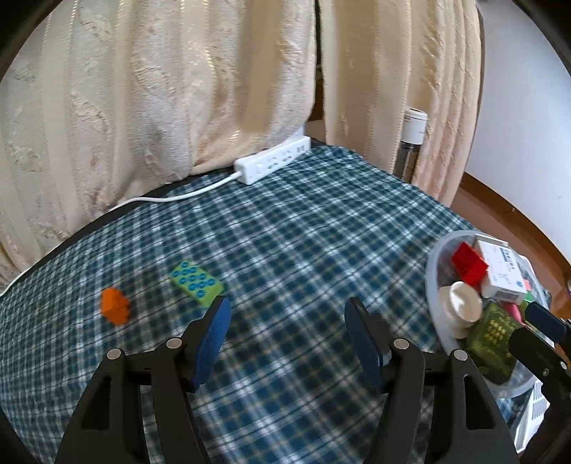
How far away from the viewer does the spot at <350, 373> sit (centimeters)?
15.6 centimeters
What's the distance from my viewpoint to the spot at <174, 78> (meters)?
0.232 meters
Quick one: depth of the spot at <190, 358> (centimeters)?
6.9 centimeters
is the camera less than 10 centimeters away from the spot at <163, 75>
Nope
